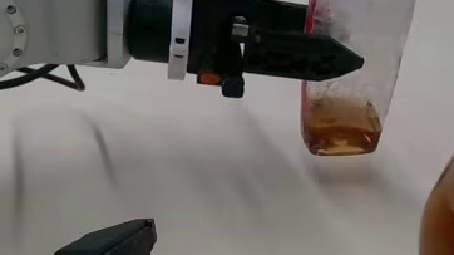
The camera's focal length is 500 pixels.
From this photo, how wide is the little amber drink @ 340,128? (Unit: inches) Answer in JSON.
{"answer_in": 2.4}
